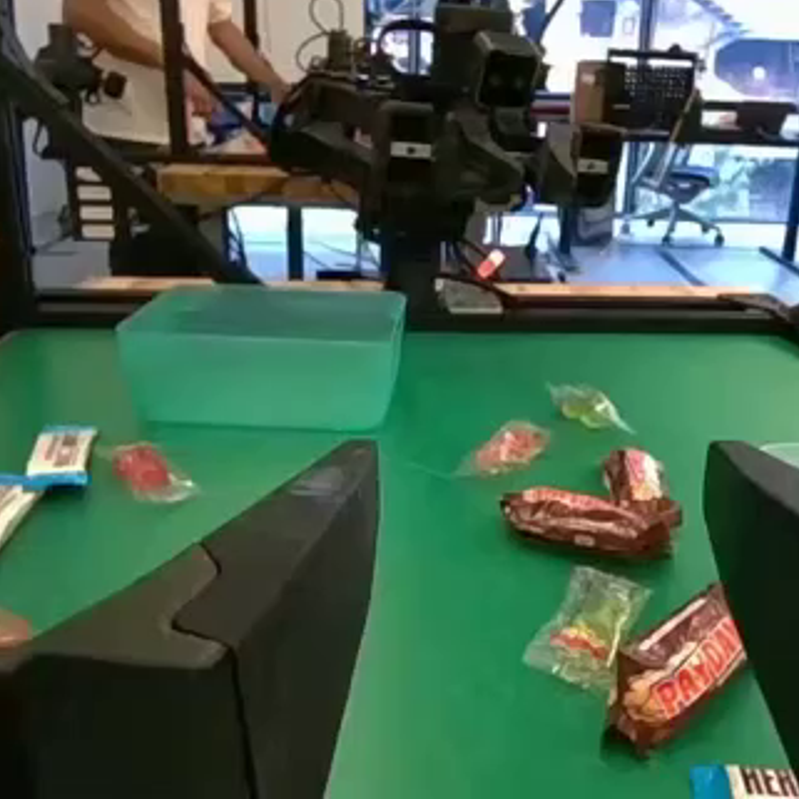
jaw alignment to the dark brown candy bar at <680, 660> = Right: 6.3 centimeters / down: 16.5 centimeters.
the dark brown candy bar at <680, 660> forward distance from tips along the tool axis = 15.2 centimeters.
